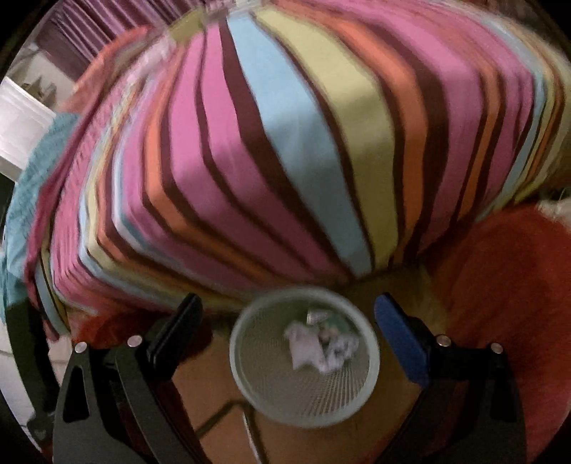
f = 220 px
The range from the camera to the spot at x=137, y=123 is 17 centimeters.
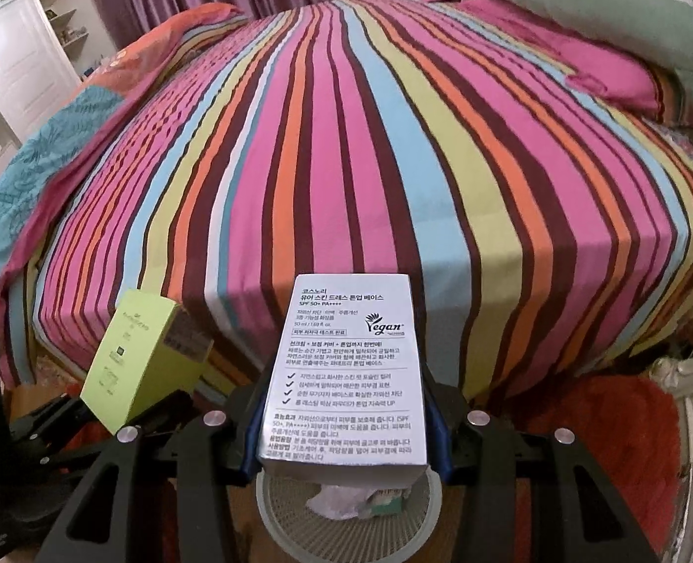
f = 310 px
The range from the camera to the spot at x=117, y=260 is 25 centimeters.
